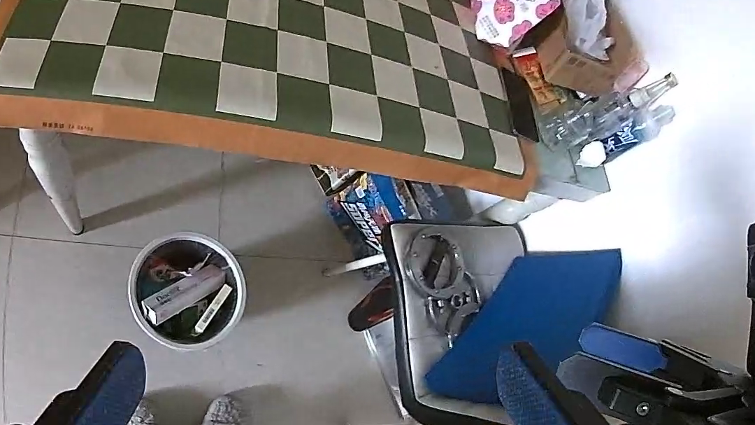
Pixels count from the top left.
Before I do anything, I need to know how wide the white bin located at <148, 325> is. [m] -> 0.254
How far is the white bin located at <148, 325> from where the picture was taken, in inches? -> 31.5
